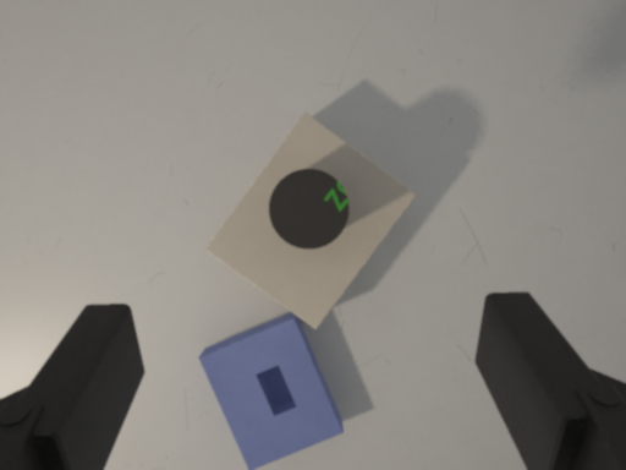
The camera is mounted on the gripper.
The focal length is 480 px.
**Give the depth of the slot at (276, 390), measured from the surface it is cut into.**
approximately 1.1 cm

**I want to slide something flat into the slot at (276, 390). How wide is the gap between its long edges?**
approximately 1.3 cm

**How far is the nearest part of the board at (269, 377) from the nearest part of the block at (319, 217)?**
approximately 0.4 cm

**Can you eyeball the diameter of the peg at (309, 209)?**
approximately 3.3 cm

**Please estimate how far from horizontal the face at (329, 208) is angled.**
approximately 0 deg

